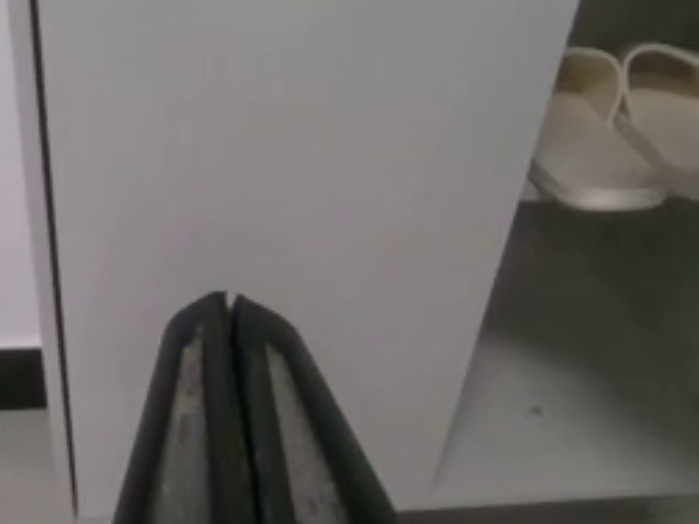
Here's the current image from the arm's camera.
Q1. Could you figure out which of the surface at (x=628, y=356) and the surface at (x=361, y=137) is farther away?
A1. the surface at (x=628, y=356)

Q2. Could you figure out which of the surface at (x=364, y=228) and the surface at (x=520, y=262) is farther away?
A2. the surface at (x=520, y=262)

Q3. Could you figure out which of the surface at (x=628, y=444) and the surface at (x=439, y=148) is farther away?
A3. the surface at (x=628, y=444)

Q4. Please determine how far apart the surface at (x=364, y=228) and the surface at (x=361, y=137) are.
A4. 0.056 metres

